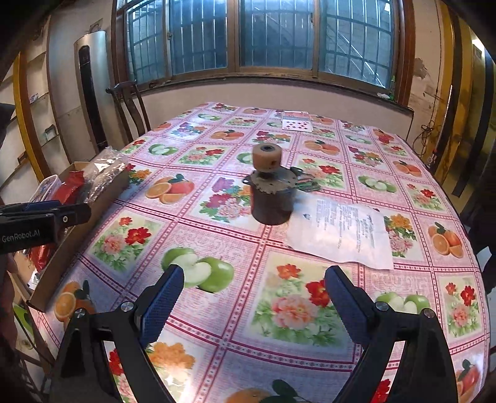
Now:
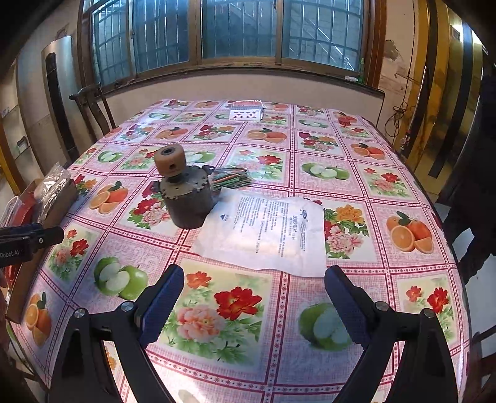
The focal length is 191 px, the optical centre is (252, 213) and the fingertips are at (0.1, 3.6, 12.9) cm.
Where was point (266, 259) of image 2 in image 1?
[347, 253]
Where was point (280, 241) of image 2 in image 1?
[357, 239]
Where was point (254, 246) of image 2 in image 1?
[337, 242]
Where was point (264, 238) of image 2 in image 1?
[345, 236]
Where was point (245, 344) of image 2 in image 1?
[336, 328]
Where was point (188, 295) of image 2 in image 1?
[280, 286]
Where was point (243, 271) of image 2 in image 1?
[328, 263]
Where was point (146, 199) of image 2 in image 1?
[218, 194]
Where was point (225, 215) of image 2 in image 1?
[307, 215]
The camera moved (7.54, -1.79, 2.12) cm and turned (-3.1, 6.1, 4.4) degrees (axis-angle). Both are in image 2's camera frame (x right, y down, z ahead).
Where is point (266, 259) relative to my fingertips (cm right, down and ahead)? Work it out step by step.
Same point in image 1: (347, 253)
Lens distortion: too large to triangulate
Estimated depth: about 18.3 cm
Right of the camera = (x - centre x) * depth / focal length = (266 - 252) * 18.3 / 191 = 1.3 cm
Down from the camera = (y - centre y) * depth / focal length = (259 - 213) * 18.3 / 191 = 4.4 cm
From the fingertips = (right, down, depth) - fingertips = (1.3, 4.4, 18.3) - (0.1, 3.6, 12.9) = (1.2, 0.8, 5.4) cm
Would closing now pinch that exact spot? no
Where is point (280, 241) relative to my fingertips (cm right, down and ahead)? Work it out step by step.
Same point in image 1: (357, 239)
Lens distortion: too large to triangulate
Estimated depth: about 19.6 cm
Right of the camera = (x - centre x) * depth / focal length = (280 - 252) * 19.6 / 191 = 2.9 cm
Down from the camera = (y - centre y) * depth / focal length = (241 - 213) * 19.6 / 191 = 2.9 cm
From the fingertips = (right, down, depth) - fingertips = (2.9, 2.9, 19.6) - (0.1, 3.6, 12.9) = (2.8, -0.7, 6.7) cm
Would closing now pinch that exact spot? no
